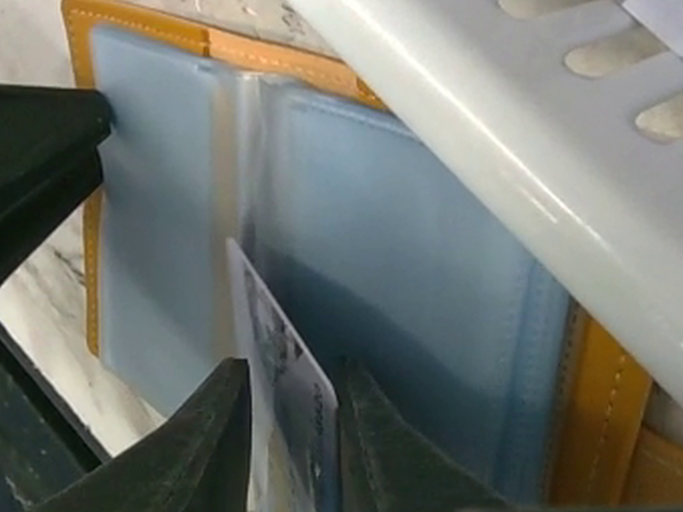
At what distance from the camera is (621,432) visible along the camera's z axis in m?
0.117

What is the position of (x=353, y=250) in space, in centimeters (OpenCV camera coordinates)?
(0.2, -0.1, 14.2)

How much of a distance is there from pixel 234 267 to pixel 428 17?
9.8cm

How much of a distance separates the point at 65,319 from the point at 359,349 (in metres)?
0.155

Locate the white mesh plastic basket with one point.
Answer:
(520,125)

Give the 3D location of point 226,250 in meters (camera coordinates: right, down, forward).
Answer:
(-0.025, -0.001, 0.170)

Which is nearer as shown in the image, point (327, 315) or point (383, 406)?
point (383, 406)

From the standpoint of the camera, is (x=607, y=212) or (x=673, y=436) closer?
(x=607, y=212)

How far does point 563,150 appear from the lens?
70 millimetres

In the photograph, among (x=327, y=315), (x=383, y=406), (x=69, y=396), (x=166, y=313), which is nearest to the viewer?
(x=383, y=406)

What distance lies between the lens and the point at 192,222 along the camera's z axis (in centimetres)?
17.6

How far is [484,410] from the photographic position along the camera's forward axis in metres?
0.130

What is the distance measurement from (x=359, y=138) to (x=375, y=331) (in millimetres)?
35

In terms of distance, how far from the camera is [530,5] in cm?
8.5

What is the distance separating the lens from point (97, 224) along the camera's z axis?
211mm

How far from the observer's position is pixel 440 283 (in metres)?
0.129

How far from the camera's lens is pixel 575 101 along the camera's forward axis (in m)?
0.075
